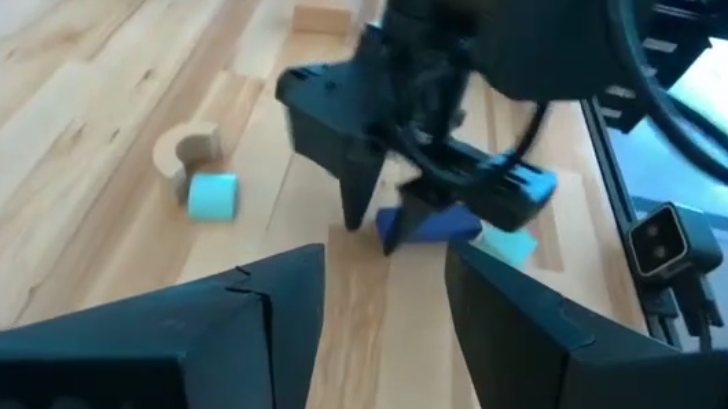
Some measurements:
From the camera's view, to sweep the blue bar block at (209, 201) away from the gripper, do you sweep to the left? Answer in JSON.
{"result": "yes"}
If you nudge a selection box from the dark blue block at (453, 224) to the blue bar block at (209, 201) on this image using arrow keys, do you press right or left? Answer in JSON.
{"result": "left"}
